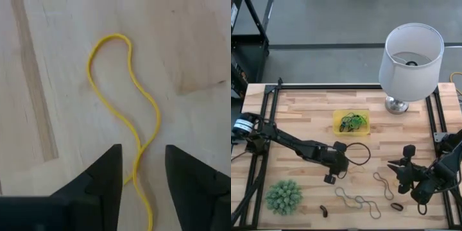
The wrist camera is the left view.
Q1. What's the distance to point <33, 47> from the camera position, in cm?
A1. 16.5 cm

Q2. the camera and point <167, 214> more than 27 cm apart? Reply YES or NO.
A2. NO

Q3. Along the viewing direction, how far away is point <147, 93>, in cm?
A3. 14.0 cm

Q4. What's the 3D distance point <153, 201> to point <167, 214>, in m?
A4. 0.011 m

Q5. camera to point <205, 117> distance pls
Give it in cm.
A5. 13.0 cm

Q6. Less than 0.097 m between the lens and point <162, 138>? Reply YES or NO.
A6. NO

